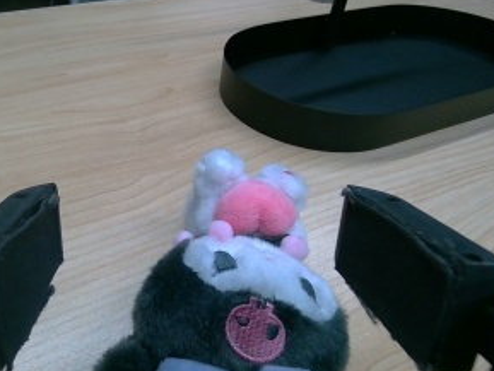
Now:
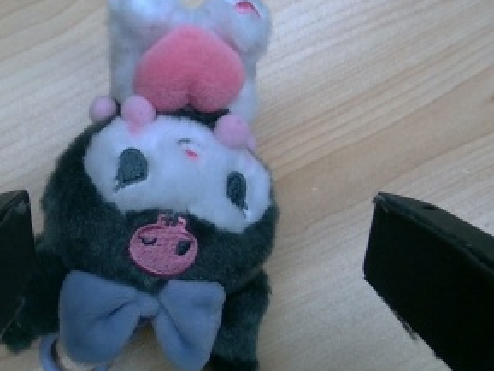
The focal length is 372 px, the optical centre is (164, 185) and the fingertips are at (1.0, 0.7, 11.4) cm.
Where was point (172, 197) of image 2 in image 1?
[260, 282]
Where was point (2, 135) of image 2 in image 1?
[79, 277]
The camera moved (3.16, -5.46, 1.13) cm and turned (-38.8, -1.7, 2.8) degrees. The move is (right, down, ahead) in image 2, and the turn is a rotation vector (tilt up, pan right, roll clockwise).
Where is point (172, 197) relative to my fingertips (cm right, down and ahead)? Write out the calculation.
Same point in image 1: (260, 282)
Lens distortion: small
With the camera's turn undone = (260, 282) rotated by (38.8, 1.7, -2.8) degrees = (277, 12)
Shift in y = 12 − 197 = -185 px
Pixels from centre = 12 − 185 = -173 px
Depth = (focal length × move down − pixels from centre × move ahead) / shift = (372 × (-5.46) − (-173) × 1.13) / (-185) = (-2031.12 − (-195.49)) / (-185) = -1835.63 / (-185) = 9.9 cm
Right of the camera = (x − centre x) × depth / focal length = (172 − 164) × 9.9 / 372 = 0.2 cm
Down from the camera = (y − centre y) × depth / focal length = (197 − 185) × 9.9 / 372 = 0.3 cm
Offset = (right, down, depth) − fingertips = (0.2, 0.3, 9.9) − (1.0, 0.7, 11.4) = (-0.8, -0.4, -1.5) cm
Between the fingers? yes
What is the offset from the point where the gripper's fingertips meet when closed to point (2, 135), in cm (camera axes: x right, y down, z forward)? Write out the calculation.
Same point in image 1: (79, 277)
Lens distortion: small
With the camera's turn undone = (79, 277) rotated by (38.8, 1.7, -2.8) degrees = (84, 17)
Shift in y = 17 − 135 = -118 px
Pixels from centre = 17 − 185 = -168 px
Depth = (focal length × move down − pixels from centre × move ahead) / shift = (372 × (-5.46) − (-168) × 1.13) / (-118) = (-2031.12 − (-189.84)) / (-118) = -1841.28 / (-118) = 15.6 cm
Right of the camera = (x − centre x) × depth / focal length = (2 − 164) × 15.6 / 372 = -6.8 cm
Down from the camera = (y − centre y) × depth / focal length = (135 − 185) × 15.6 / 372 = -2.1 cm
Offset = (right, down, depth) − fingertips = (-6.8, -2.1, 15.6) − (1.0, 0.7, 11.4) = (-7.8, -2.8, 4.2) cm
Between the fingers? no
